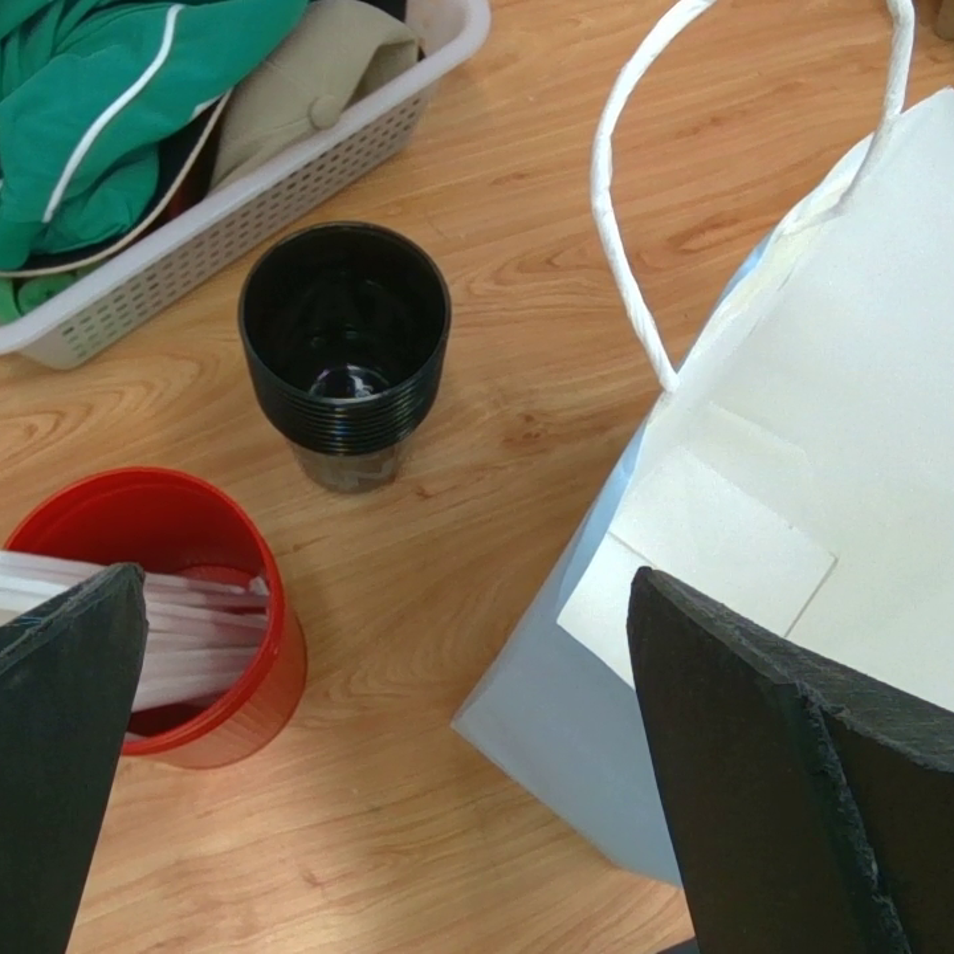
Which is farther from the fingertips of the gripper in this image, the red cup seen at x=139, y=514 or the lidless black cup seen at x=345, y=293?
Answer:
the lidless black cup
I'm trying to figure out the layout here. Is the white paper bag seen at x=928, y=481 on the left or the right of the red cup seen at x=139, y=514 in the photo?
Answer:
right
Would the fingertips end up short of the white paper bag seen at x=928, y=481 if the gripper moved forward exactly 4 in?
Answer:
yes
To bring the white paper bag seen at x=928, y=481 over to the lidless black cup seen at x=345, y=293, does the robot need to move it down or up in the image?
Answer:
up
